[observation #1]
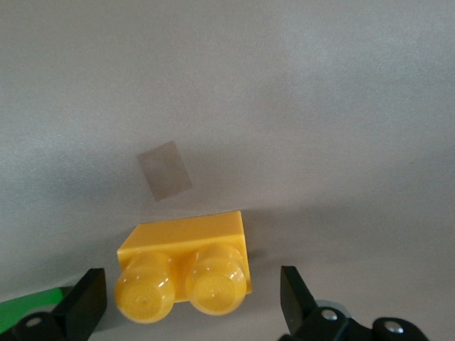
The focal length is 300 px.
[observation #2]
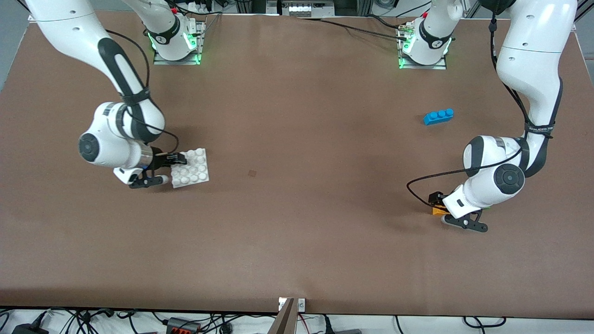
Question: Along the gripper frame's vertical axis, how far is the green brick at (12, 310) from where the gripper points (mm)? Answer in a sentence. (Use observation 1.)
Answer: The up/down move of the end effector in its own frame that lines it up with the green brick at (12, 310) is 27 mm down.

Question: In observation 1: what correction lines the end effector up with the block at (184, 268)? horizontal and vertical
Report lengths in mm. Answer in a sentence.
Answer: Lining up the fingers on the block at (184, 268) means moving them 3 mm to the left and 14 mm up.

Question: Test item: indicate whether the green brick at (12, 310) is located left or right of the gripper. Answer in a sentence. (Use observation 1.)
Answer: With the gripper as reference, the green brick at (12, 310) sits to the left.

